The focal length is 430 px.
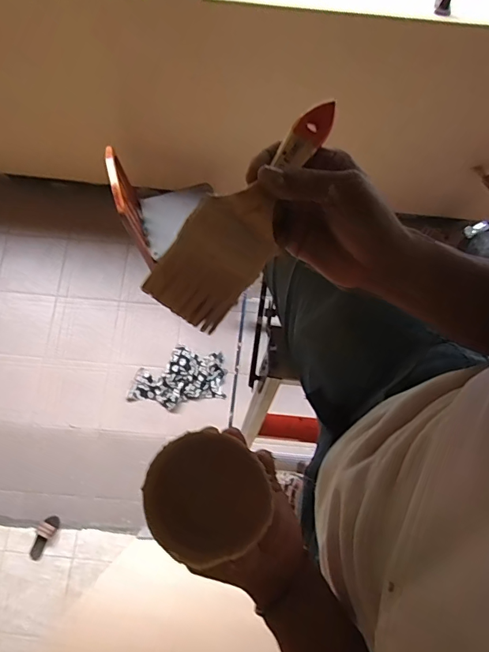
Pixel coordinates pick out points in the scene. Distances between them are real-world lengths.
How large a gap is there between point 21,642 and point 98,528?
0.60m

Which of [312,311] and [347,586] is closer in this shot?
[347,586]

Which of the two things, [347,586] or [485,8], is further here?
[485,8]

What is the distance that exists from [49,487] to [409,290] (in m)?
2.51

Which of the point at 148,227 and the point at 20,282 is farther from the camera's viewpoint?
the point at 20,282

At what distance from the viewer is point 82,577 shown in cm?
222.3

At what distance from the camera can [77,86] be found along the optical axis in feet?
6.71

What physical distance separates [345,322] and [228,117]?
6.057ft

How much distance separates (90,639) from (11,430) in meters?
1.65

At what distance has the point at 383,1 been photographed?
1.44 meters

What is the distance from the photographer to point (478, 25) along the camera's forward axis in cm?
149.0

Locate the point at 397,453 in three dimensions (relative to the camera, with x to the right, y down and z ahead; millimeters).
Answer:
(128, 106, 357)

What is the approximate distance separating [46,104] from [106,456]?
1.88m

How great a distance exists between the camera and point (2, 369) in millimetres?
2468

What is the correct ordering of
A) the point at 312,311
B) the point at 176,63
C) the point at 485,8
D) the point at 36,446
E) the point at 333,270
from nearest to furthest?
the point at 333,270, the point at 312,311, the point at 485,8, the point at 176,63, the point at 36,446

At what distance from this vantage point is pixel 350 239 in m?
0.33

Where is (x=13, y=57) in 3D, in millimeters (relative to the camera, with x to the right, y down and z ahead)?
(-1054, -1225, 1946)

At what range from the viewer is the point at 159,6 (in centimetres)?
154.2

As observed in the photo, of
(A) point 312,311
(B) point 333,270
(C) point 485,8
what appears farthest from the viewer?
(C) point 485,8

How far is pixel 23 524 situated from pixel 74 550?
1.046 ft

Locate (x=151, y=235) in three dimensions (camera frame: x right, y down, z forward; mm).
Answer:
(-478, -469, 2205)

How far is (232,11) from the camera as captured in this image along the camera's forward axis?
154.0 centimetres

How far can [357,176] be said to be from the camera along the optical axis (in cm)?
30.7
